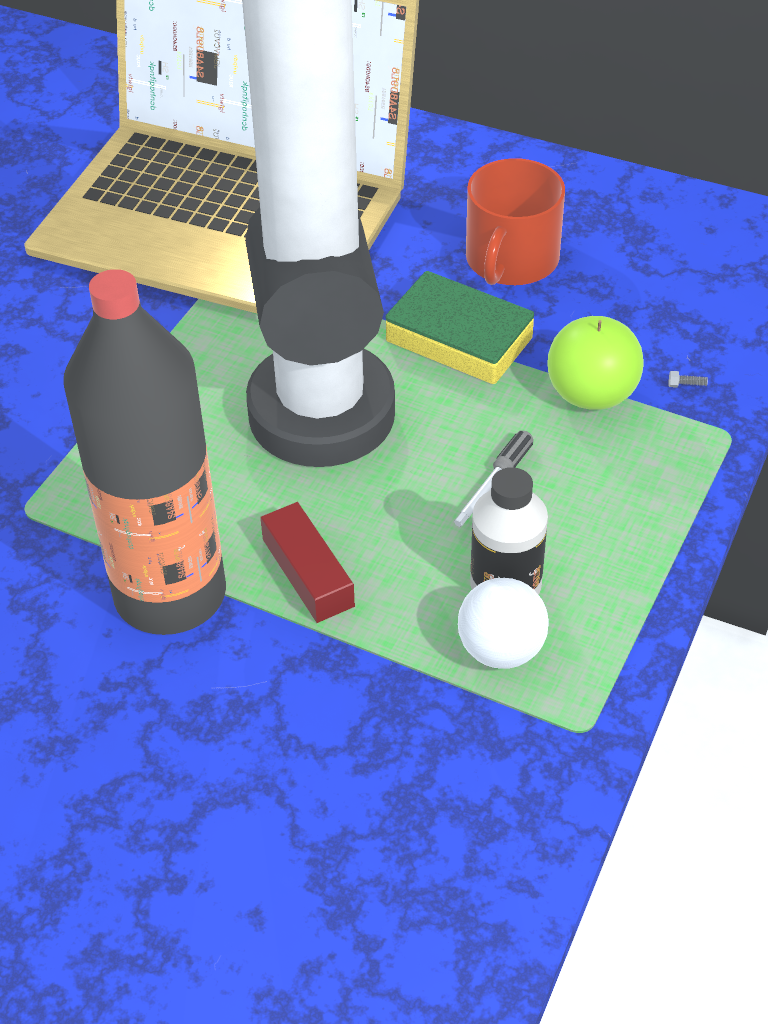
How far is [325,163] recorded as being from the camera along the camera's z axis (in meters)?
1.149

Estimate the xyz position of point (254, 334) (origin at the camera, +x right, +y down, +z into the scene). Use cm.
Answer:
(-11.6, -15.9, 145.6)

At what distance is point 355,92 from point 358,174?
3.23 inches

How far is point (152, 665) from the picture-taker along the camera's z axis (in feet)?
4.008

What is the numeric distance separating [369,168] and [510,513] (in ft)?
1.715

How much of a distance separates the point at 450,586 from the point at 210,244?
45.4 cm

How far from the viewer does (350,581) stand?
1.230 m

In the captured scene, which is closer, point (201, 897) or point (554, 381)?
point (201, 897)

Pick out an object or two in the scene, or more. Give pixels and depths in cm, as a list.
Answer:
- sponge (459, 326): 141.3 cm
- block (307, 562): 124.3 cm

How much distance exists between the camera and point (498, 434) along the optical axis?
4.494 ft

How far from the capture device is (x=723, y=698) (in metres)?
2.120

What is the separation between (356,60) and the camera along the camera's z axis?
1.514 meters

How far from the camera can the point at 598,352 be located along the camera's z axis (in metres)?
1.333

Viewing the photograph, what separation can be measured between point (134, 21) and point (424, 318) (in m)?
0.441

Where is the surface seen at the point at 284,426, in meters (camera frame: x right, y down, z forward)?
(-0.081, -0.070, 1.331)

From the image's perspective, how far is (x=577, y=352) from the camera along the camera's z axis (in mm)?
1338

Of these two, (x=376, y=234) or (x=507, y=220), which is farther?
(x=376, y=234)

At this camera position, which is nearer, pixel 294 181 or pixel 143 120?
pixel 294 181
